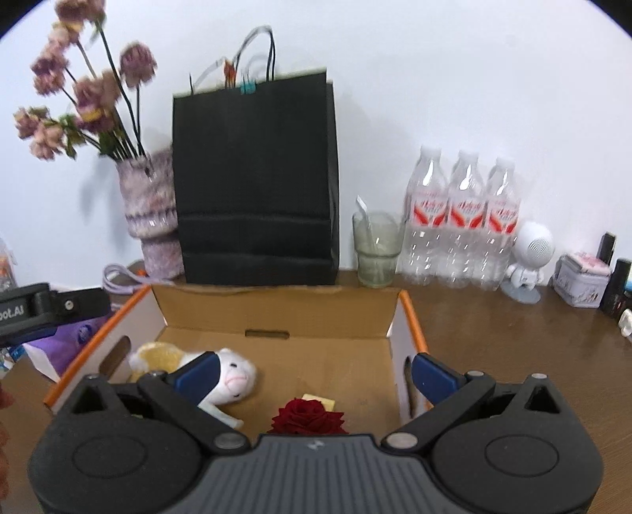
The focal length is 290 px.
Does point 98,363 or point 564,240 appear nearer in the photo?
point 98,363

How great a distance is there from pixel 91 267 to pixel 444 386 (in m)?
0.965

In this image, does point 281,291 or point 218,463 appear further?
point 281,291

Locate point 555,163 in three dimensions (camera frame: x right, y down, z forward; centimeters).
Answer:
(41.7, -21.2, 35.2)

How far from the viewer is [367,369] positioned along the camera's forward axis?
30.9cm

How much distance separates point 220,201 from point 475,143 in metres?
0.412

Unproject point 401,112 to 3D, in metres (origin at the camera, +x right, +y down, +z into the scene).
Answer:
(0.132, -0.269, 0.389)

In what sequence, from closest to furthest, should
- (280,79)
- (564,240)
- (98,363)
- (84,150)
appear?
1. (98,363)
2. (280,79)
3. (564,240)
4. (84,150)

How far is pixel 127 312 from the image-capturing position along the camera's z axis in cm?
29.8

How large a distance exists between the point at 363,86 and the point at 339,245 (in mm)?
278

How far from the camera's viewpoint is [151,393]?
0.071m

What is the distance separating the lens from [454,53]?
315mm

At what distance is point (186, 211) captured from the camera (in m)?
0.420

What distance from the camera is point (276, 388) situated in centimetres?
29.1

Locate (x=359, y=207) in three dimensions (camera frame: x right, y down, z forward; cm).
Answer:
(7.1, -13.1, 48.1)

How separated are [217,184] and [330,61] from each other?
0.266m

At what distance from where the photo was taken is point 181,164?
1.266 feet

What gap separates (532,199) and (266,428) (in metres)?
0.531

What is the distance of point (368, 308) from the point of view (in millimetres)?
333

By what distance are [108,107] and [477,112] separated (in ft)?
1.852

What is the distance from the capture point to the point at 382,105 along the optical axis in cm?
39.0

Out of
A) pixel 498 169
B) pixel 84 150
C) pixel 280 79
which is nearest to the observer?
pixel 280 79

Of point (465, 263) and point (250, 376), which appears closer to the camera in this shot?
point (250, 376)
